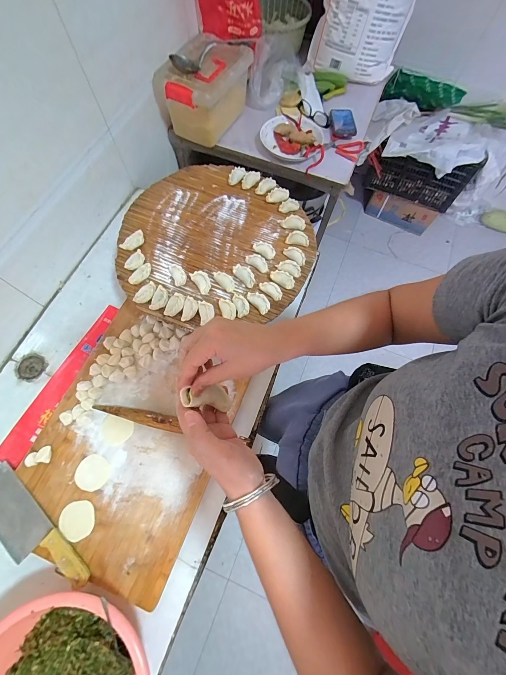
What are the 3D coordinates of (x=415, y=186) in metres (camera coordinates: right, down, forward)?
(0.883, -0.820, 1.497)

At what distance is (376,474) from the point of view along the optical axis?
0.814 ft

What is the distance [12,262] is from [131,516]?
592mm

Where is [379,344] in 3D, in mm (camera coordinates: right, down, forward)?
(178, 11, 389)

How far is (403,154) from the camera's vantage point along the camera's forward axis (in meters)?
1.32

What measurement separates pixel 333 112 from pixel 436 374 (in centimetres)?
103.8

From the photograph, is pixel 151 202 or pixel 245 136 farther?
pixel 245 136

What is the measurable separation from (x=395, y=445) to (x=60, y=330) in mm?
767

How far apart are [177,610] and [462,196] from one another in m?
2.03

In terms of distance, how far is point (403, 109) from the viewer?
1322mm

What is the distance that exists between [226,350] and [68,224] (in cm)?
67.9

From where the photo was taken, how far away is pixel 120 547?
20.66 inches

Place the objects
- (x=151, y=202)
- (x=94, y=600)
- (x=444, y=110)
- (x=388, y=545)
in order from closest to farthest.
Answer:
1. (x=388, y=545)
2. (x=94, y=600)
3. (x=151, y=202)
4. (x=444, y=110)

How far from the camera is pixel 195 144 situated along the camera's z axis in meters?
0.93

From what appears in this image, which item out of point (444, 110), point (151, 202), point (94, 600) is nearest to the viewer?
point (94, 600)

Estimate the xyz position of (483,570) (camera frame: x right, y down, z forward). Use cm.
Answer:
(13.9, 14.1, 16.7)

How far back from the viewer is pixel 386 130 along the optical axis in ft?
4.34

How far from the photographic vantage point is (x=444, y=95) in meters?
1.30

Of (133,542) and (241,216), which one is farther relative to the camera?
(241,216)

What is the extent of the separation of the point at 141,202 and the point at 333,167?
0.59 meters

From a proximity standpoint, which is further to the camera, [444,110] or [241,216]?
[444,110]

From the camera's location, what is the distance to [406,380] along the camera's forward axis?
27.3 centimetres

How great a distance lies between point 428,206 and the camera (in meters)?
1.56
